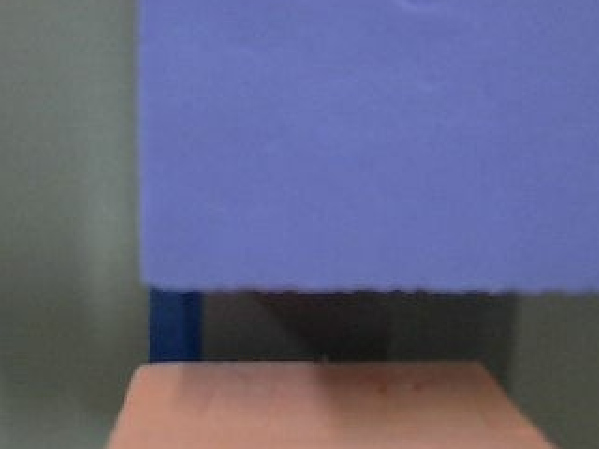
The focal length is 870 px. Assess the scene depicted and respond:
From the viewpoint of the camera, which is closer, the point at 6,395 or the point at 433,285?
the point at 433,285

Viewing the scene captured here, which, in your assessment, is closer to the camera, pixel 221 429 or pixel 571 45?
pixel 571 45

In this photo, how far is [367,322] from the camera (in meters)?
0.16

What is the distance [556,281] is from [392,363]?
0.162 ft

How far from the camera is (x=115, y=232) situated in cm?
15.9

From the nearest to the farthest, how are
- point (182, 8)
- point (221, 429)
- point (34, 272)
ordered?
point (182, 8), point (221, 429), point (34, 272)

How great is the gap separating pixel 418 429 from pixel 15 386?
8.2 centimetres

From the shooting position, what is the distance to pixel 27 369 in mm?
162

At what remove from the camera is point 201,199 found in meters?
0.10

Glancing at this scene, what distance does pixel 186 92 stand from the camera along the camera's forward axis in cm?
9.7

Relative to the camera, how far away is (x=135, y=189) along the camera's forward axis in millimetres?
159

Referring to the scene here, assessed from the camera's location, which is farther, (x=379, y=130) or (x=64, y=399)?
(x=64, y=399)

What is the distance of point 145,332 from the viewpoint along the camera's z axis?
16.2 centimetres

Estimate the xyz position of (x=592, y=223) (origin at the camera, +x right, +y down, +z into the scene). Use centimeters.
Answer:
(3.3, 0.0, 10.0)

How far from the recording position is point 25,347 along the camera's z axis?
0.16 meters

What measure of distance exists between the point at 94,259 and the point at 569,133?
0.304ft

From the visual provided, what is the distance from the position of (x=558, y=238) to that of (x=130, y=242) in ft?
0.28

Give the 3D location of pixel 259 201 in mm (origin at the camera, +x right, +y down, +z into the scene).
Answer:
(-5, -3, 99)

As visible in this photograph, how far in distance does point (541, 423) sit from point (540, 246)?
0.245 ft

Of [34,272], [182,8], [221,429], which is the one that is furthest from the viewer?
[34,272]

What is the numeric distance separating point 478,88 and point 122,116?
79 mm

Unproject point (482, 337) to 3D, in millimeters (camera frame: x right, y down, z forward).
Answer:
(34, 21, 163)

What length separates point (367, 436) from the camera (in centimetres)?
11.9
